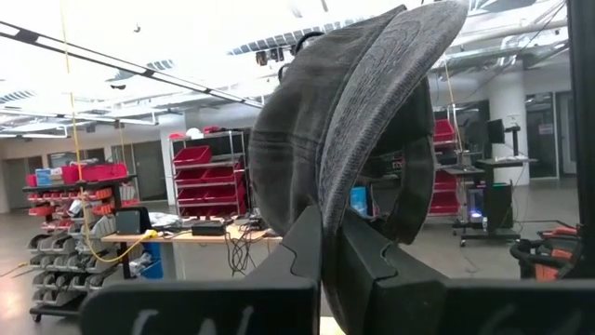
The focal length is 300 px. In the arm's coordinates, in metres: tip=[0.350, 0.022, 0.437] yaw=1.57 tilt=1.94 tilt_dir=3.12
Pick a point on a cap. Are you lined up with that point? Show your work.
Cap: at (327, 219)
Spot straight below the gripper: (327, 222)
Error right in the picture: about -0.002 m
Error up in the picture: about -0.018 m
Picture right, in the arm's axes = (cos(yaw), sin(yaw)) = (cos(1.57), sin(1.57)) = (0.001, 1.000)
Picture up, in the arm's axes = (-sin(yaw), cos(yaw)) = (-1.000, 0.001)
Move = error right * picture right + error up * picture up = -0.002 * (0.001, 1.000) + (-0.018) * (-1.000, 0.001) = (0.018, -0.002) m
New position = tip + move = (0.350, 0.022) + (0.018, -0.002) = (0.368, 0.020) m
Distance to move = sqrt(0.018^2 + (-0.002)^2) = 0.018 m
Lined up (within 0.02 m)? 0.018 < 0.02, so yes
